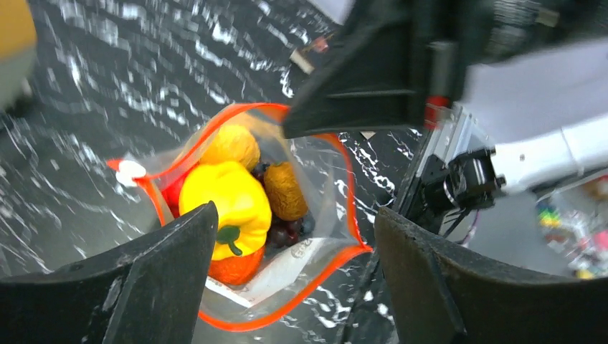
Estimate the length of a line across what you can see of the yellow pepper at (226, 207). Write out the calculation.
True span ≈ 8.6 cm
Edge pixels: (198, 166), (256, 250)
Span in pixels = sqrt((256 - 198)^2 + (250 - 166)^2) = 102 px
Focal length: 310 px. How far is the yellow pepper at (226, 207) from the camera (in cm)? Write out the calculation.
Depth = focal length * true span / span in pixels = 310 * 8.6 / 102 = 26.1 cm
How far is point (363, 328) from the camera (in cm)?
43.3
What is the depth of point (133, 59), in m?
0.443
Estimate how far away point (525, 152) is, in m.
0.414
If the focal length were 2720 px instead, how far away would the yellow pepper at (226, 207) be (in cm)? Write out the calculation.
Depth = focal length * true span / span in pixels = 2720 * 8.6 / 102 = 229.3 cm
